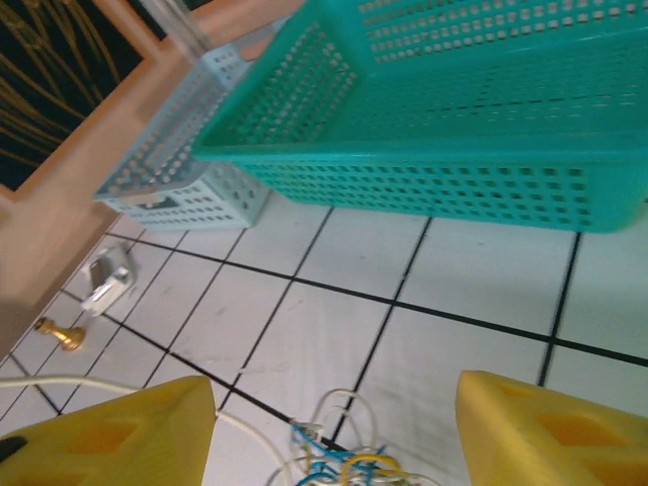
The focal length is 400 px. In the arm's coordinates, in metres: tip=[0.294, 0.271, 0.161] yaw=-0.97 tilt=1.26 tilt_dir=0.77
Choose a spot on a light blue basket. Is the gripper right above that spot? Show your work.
Light blue basket: pixel (167, 189)
Spot straight below the gripper: below the picture
Gap right in the picture ~ -0.197 m
Gap up in the picture ~ 0.257 m
Picture right, in the arm's axes = (cos(yaw), sin(yaw)) = (cos(-0.97), sin(-0.97)) = (0.565, -0.825)
Picture up, in the arm's axes = (-sin(yaw), cos(yaw)) = (0.825, 0.565)
Move = gap right * picture right + gap up * picture up = -0.197 * (0.565, -0.825) + 0.257 * (0.825, 0.565) = (0.101, 0.308) m
Target = tip + move = (0.294, 0.271) + (0.101, 0.308) = (0.395, 0.579) m
Distance to move = sqrt(0.101**2 + 0.308**2) = 0.324 m
Lined up (within 0.02 m)? 0.324 >= 0.02, so no
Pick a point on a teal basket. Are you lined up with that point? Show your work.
Teal basket: pixel (484, 110)
Spot straight below the gripper: below the picture
Gap right in the picture ~ 0.083 m
Gap up in the picture ~ 0.280 m
Picture right, in the arm's axes = (cos(yaw), sin(yaw)) = (cos(-0.97), sin(-0.97)) = (0.565, -0.825)
Picture up, in the arm's axes = (-sin(yaw), cos(yaw)) = (0.825, 0.565)
Move = gap right * picture right + gap up * picture up = 0.083 * (0.565, -0.825) + 0.280 * (0.825, 0.565) = (0.278, 0.090) m
Target = tip + move = (0.294, 0.271) + (0.278, 0.090) = (0.572, 0.361) m
Distance to move = sqrt(0.278**2 + 0.090**2) = 0.292 m
Lined up (within 0.02 m)? 0.292 >= 0.02, so no
